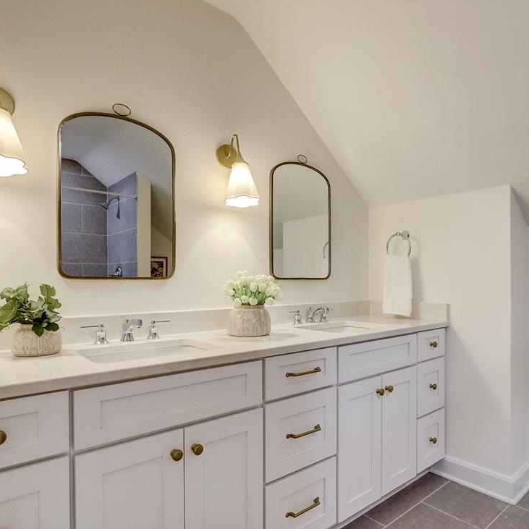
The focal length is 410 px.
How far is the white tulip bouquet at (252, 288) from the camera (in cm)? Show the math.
Opposite edges: (224, 288), (280, 288)
Actual size ≈ 26.0 cm
Size in pixels = 280 - 224 = 56 px
Depth = focal length · actual size / size in pixels = 410 · 26.0 / 56 = 190.4 cm
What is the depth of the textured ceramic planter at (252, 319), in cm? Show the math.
Opposite edges: (228, 321), (271, 321)
Actual size ≈ 19.4 cm
Size in pixels = 271 - 228 = 43 px
Depth = focal length · actual size / size in pixels = 410 · 19.4 / 43 = 185.0 cm
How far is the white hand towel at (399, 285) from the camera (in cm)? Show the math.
Opposite edges: (397, 254), (397, 316)
Actual size ≈ 37.7 cm
Size in pixels = 316 - 254 = 62 px
Depth = focal length · actual size / size in pixels = 410 · 37.7 / 62 = 249.3 cm
